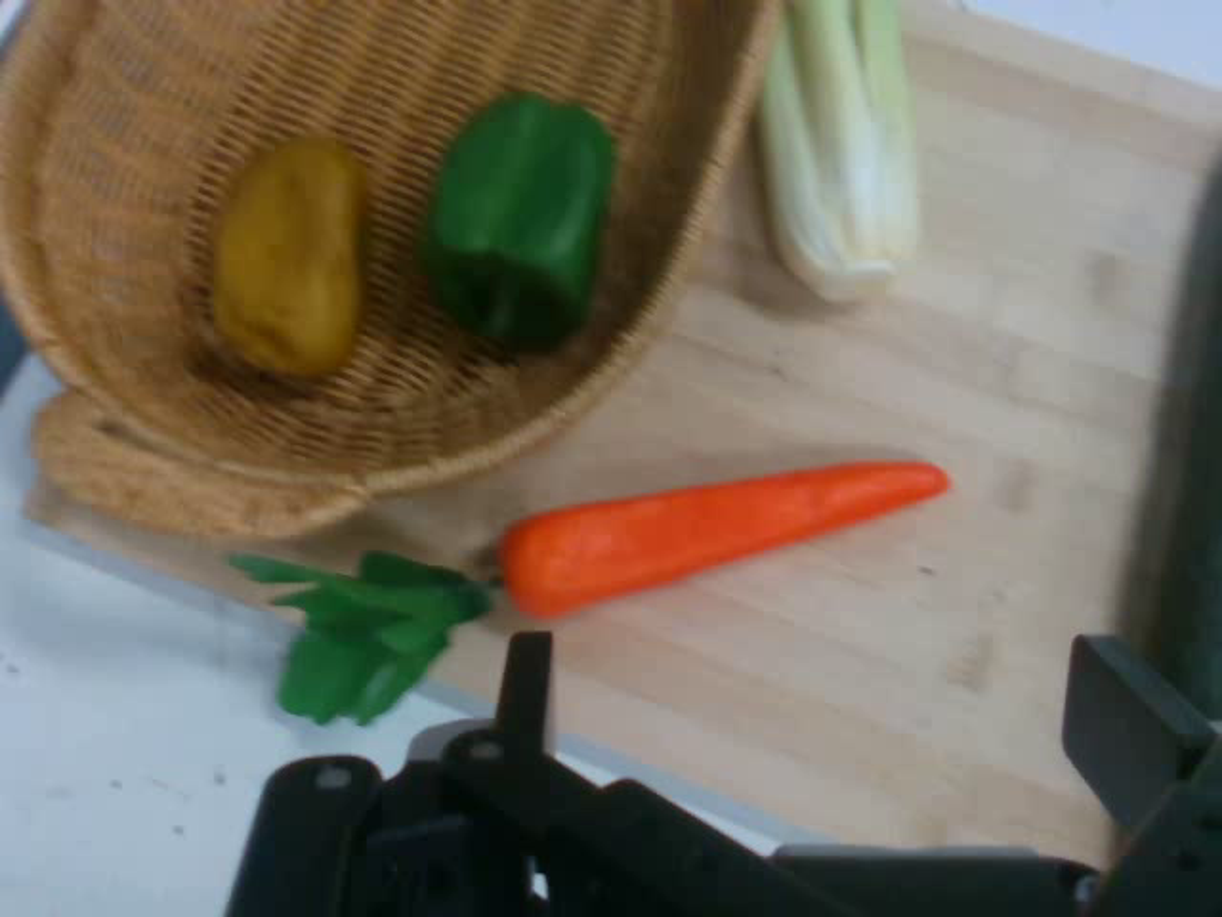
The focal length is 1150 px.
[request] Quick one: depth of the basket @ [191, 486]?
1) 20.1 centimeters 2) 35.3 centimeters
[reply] 2)
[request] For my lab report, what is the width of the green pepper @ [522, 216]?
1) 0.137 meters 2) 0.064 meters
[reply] 2)
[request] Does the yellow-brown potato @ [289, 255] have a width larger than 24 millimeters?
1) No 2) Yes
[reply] 2)
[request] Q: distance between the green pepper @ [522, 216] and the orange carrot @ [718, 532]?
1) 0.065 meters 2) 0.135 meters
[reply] 2)
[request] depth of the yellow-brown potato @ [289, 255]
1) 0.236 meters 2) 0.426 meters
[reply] 2)
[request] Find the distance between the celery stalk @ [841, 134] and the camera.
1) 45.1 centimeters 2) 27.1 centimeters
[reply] 1)
